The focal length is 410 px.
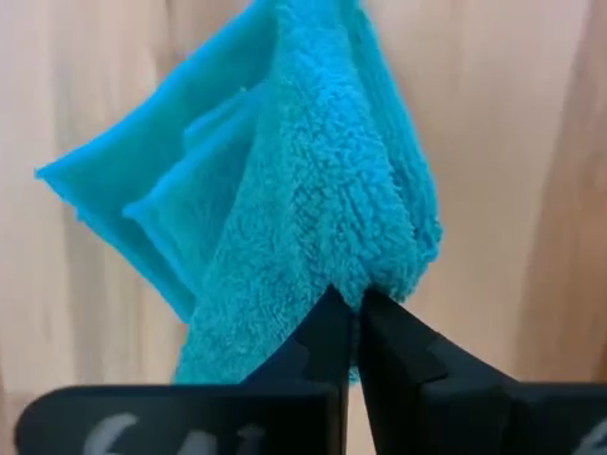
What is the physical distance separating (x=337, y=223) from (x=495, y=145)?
10.3 cm

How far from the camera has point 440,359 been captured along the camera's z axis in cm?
6.4

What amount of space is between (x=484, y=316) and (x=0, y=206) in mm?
240

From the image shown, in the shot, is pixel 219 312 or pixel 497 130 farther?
pixel 497 130

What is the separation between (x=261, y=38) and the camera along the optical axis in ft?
0.55

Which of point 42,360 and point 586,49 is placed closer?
point 586,49

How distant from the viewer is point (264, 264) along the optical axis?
0.13 metres

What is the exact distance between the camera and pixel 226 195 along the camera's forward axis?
171mm

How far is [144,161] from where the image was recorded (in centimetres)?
18.4

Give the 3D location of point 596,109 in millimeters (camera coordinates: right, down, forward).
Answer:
(119, -48, 163)

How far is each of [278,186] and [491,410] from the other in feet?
0.31

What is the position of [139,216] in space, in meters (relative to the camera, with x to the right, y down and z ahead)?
(-0.074, -0.005, 0.187)

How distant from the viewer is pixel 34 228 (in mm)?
203

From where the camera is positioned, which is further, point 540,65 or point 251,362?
point 540,65

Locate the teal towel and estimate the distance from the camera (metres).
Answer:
(282, 216), 0.123 metres

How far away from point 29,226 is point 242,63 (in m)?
0.13

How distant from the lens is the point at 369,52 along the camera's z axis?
0.15 meters

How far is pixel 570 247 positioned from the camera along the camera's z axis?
0.18 metres
